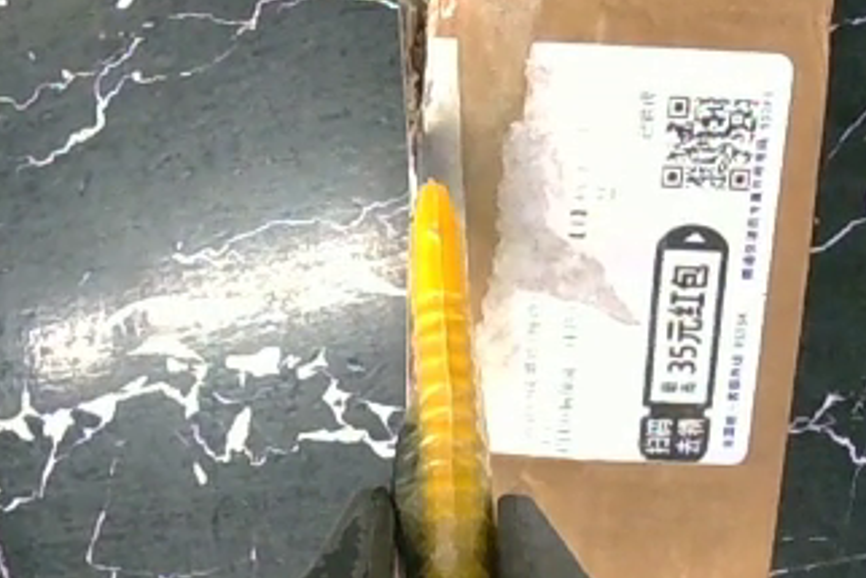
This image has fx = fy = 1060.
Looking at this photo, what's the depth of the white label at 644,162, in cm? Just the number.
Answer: 18.5
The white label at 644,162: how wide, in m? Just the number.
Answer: 0.049
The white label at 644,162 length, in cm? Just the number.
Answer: 7.5
